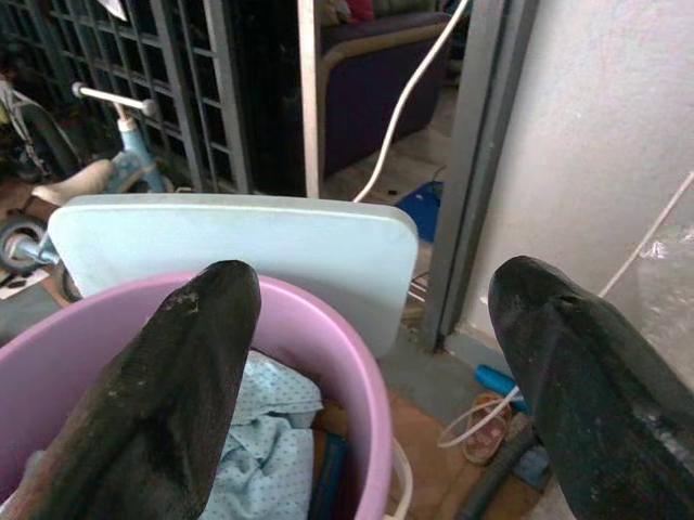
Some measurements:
Prompt: In three-dimensional space, how far apart are the surface at 344,267 and the surface at 313,401, in inches?
Response: It's about 4.6in.

Prompt: With the surface at 185,323 as zero, what's the depth of the surface at 344,267, in inches?
Response: Depth difference is 12.0in.

Prompt: Nearer to camera: the surface at 272,349, or the surface at 230,317?
Response: The surface at 230,317.

Prompt: Of the surface at 604,169 and the surface at 622,24, which has the smaller depth?
Response: The surface at 622,24, by the look of it.

